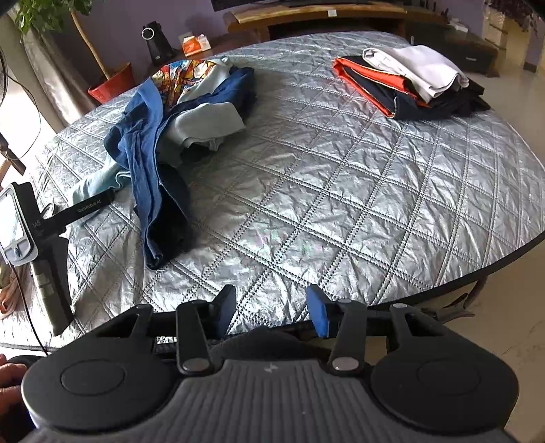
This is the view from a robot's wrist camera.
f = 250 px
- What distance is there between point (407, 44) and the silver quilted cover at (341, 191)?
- approx. 20.1 inches
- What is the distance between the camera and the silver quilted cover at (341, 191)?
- approx. 9.4 inches
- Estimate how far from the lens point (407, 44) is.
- approx. 16.2 inches
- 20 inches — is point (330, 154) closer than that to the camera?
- yes
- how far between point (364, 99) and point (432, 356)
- approx. 14.0 inches
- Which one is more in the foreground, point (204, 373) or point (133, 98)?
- point (204, 373)
